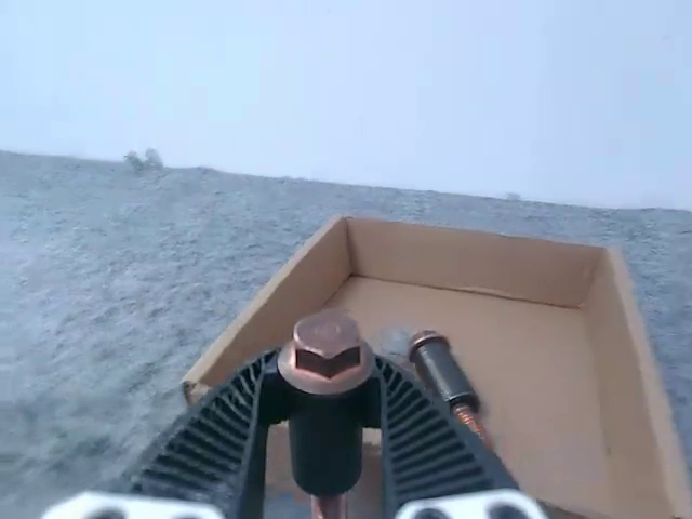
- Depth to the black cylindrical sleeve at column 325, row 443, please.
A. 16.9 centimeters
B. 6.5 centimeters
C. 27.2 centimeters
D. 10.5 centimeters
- D. 10.5 centimeters
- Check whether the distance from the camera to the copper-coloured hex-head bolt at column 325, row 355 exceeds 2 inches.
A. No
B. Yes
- B. Yes
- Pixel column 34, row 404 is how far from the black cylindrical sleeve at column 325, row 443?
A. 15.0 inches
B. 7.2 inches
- B. 7.2 inches
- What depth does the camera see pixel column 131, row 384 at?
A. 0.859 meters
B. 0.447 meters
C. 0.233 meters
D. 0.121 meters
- C. 0.233 meters
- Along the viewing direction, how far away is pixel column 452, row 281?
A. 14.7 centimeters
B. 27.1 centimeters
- B. 27.1 centimeters
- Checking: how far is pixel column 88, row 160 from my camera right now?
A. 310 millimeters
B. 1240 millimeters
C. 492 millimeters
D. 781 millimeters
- C. 492 millimeters
